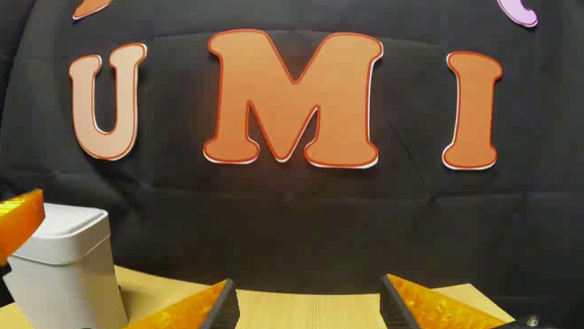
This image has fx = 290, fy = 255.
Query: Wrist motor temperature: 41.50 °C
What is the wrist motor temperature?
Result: 41.50 °C
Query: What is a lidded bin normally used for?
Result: It is normally used for holding trash or storing things.
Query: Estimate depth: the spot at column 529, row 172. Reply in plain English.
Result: Roughly 510 mm from the viewpoint.
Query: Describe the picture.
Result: Orange cutout letters hang on a black backdrop above a light wooden surface with a white lidded container on the left, and orange-tipped gripper fingers show at the bottom.
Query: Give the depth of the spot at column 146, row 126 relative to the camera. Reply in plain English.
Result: The depth is 593 mm.
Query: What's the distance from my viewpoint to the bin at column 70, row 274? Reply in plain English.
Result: The bin at column 70, row 274 sits about 302 mm away.
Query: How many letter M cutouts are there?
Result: There is one letter M cutout.
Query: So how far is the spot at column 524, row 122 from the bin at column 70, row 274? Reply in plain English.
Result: My estimate is 932 mm.
